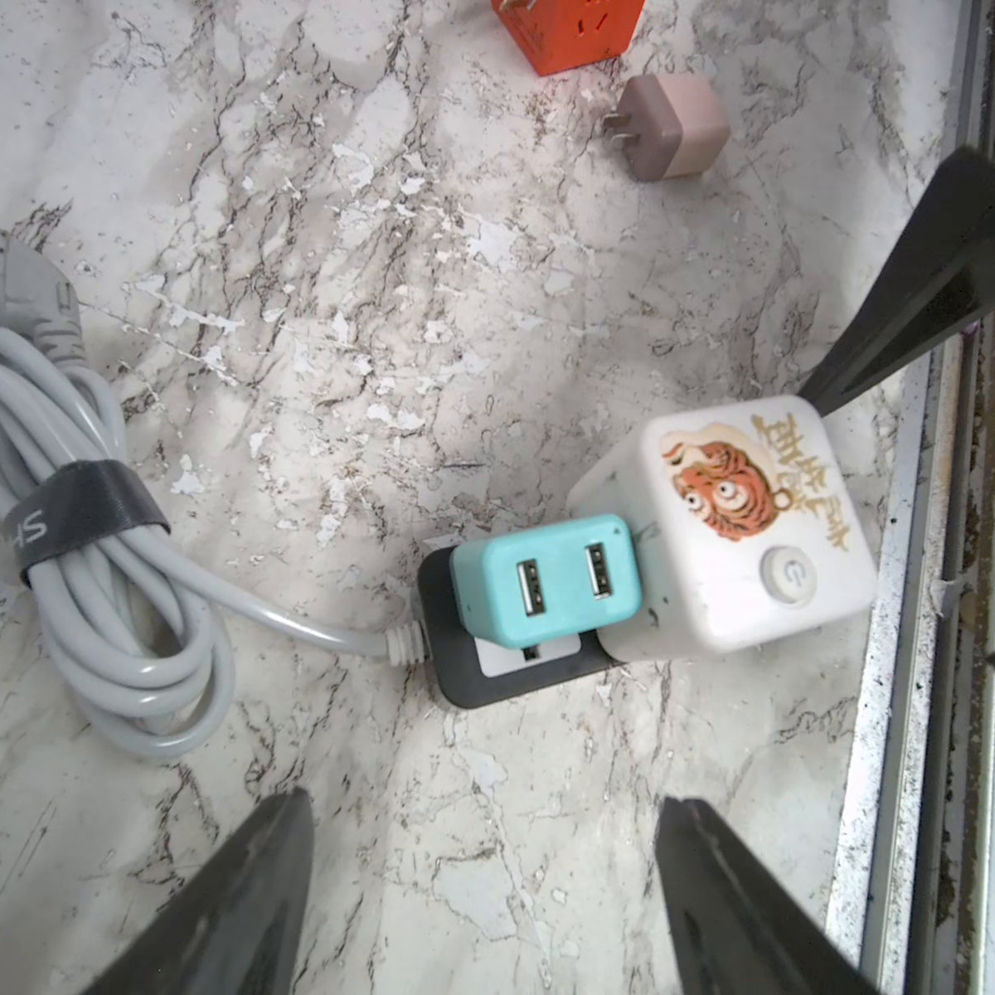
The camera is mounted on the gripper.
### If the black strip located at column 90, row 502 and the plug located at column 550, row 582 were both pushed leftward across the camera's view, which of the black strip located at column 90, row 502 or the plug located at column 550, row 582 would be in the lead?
the black strip

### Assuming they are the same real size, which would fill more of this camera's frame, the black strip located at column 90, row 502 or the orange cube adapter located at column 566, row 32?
the black strip

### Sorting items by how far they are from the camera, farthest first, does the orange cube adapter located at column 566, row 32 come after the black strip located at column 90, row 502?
no

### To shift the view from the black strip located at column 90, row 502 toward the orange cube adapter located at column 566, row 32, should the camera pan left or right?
right

